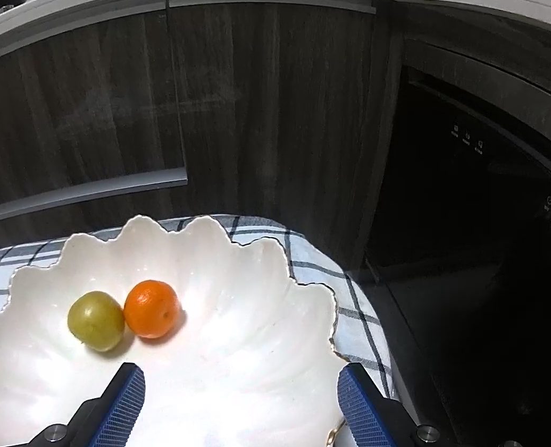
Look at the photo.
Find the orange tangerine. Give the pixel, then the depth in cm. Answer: (151, 309), 22.8cm
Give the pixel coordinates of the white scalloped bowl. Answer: (34, 373)
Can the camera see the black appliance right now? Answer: Yes
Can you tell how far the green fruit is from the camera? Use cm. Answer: 21.5cm
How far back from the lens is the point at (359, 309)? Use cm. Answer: 28.4cm
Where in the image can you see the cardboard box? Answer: No cardboard box visible
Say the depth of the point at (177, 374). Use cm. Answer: 21.7cm
